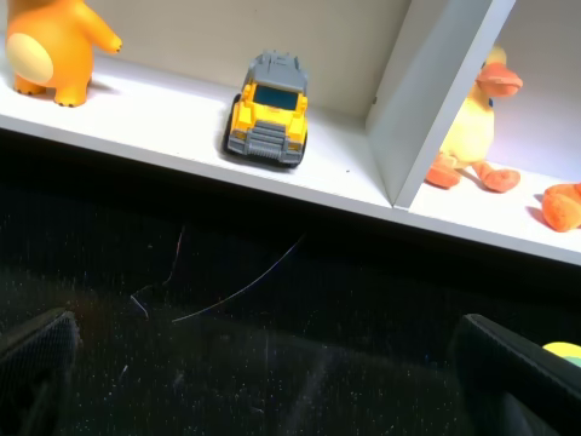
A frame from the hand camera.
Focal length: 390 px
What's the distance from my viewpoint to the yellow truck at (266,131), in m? 0.283 meters.
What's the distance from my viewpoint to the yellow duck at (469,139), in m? 0.346 meters.
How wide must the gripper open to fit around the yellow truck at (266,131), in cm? 5.5 centimeters.
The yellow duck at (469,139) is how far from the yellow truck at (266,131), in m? 0.194 meters.
